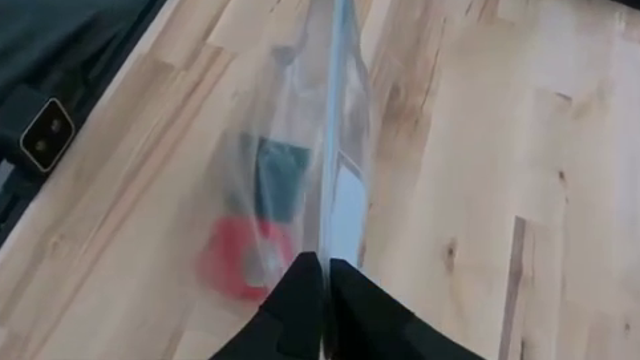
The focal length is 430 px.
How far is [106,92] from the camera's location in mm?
349

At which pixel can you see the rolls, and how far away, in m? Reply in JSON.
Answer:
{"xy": [258, 218], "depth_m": 0.325}

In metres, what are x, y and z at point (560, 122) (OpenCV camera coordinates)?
(0.232, -0.055, 0.437)

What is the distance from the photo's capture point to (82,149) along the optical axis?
0.323 meters

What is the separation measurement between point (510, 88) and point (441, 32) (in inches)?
3.51

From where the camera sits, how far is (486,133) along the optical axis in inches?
16.25

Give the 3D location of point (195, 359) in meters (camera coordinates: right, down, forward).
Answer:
(-0.084, 0.121, 0.277)

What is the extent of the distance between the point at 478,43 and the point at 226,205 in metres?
0.314

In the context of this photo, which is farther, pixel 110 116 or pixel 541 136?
pixel 541 136

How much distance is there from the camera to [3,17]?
546 mm

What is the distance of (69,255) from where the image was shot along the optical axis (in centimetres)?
28.7

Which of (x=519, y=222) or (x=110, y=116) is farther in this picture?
(x=519, y=222)

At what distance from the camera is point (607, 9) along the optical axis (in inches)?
20.79

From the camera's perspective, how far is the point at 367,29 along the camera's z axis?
43.9 centimetres

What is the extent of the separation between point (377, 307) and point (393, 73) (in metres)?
0.371

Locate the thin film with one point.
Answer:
(329,146)

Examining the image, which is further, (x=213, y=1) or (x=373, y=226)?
(x=213, y=1)

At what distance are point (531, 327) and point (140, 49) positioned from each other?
0.398 metres

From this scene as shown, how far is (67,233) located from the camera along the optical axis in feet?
0.963
